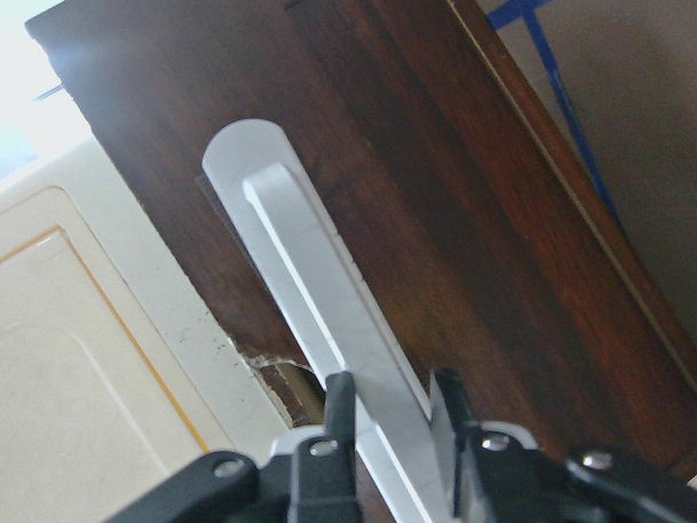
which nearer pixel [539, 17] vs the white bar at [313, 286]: The white bar at [313, 286].
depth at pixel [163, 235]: 26.4 cm.
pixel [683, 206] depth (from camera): 24.2 cm.
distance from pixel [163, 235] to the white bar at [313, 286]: 13.8 cm.
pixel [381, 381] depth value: 15.6 cm.
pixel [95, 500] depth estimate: 26.2 cm.
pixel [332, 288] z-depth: 15.5 cm.
